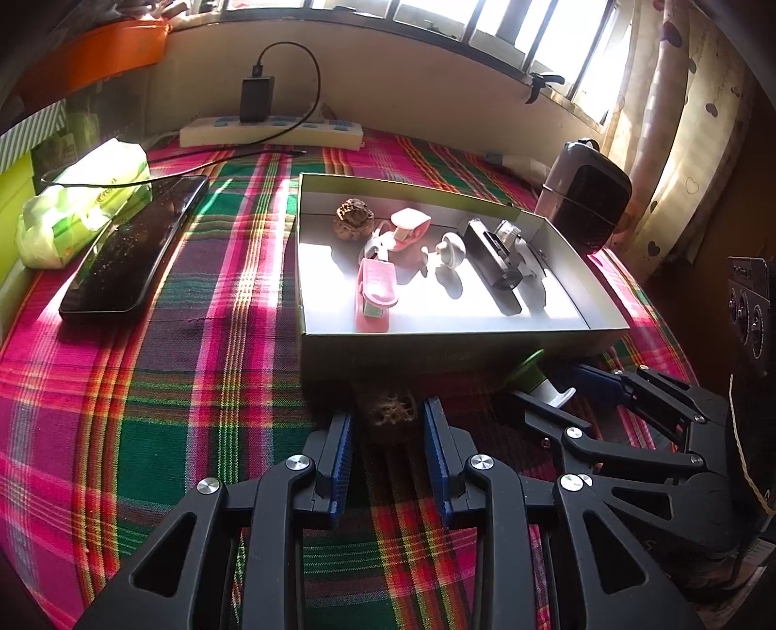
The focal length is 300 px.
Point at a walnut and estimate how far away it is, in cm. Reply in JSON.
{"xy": [354, 222], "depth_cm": 18.5}
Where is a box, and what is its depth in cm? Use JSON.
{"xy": [448, 322], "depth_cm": 17.9}
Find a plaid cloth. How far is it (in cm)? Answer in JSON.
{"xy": [219, 416], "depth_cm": 11.1}
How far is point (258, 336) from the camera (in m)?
0.141
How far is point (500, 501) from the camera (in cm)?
6.2
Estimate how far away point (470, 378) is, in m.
0.157
